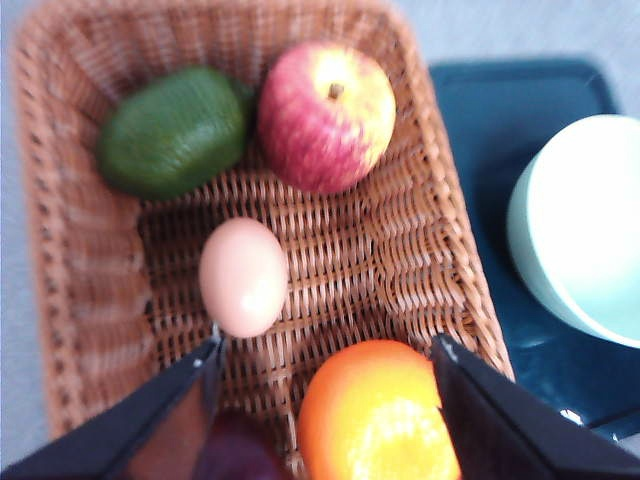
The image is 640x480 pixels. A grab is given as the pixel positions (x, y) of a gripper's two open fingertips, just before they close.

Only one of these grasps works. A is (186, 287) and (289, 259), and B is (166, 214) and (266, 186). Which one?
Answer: A

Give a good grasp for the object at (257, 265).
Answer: [[177, 279], [300, 284]]

